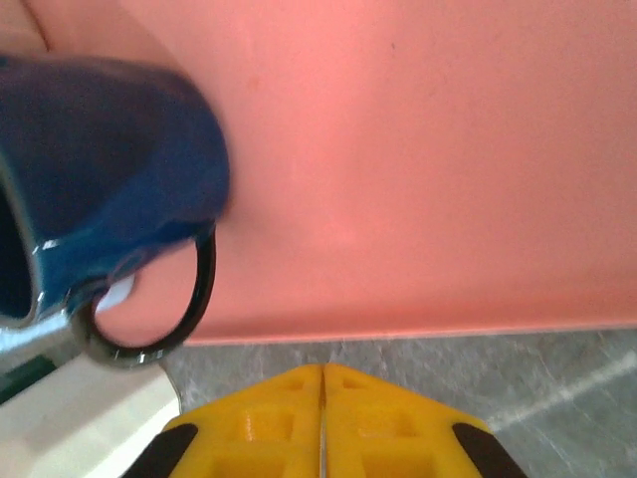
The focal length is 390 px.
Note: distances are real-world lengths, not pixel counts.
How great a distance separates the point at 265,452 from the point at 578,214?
0.107 meters

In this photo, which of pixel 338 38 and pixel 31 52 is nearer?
pixel 338 38

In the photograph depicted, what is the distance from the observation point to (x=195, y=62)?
0.162m

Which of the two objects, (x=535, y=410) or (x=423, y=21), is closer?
(x=423, y=21)

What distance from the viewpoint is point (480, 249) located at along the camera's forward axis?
129mm

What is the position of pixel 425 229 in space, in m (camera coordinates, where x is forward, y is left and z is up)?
(0.137, -0.036, 0.002)

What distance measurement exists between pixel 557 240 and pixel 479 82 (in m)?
0.053

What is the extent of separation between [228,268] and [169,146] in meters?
0.074

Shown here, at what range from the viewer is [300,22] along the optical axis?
0.440ft

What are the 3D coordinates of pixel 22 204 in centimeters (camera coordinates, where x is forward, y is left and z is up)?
(9.7, 7.6, 0.8)

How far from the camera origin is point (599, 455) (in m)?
0.135

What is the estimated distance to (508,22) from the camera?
10.5cm

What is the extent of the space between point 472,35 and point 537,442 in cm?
14.5

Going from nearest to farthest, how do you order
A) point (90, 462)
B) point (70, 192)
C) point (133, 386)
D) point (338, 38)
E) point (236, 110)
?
1. point (70, 192)
2. point (338, 38)
3. point (236, 110)
4. point (90, 462)
5. point (133, 386)

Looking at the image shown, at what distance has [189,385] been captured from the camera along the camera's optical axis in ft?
0.844

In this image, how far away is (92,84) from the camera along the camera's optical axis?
0.122 meters

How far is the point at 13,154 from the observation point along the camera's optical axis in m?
0.096
